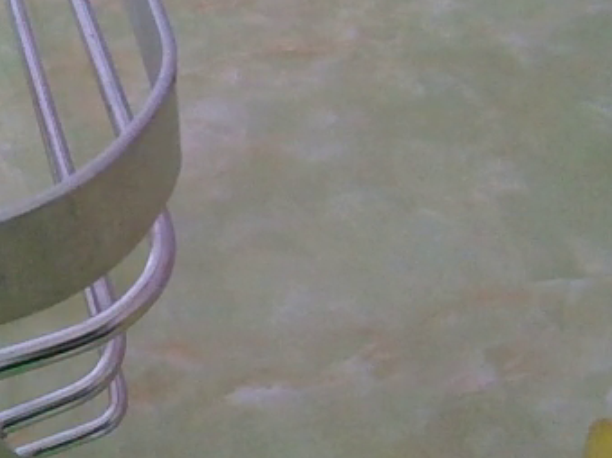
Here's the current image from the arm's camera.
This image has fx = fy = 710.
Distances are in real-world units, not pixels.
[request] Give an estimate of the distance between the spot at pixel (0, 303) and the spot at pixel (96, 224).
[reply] 0.012 meters.
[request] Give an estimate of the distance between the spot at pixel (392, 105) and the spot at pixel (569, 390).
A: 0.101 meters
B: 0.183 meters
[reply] A
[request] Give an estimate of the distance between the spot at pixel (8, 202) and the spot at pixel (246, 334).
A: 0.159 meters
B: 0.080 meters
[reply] B
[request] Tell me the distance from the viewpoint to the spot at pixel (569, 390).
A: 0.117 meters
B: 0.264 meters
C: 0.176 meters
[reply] C
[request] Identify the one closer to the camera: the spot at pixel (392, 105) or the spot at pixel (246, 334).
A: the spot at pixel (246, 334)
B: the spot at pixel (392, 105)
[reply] A
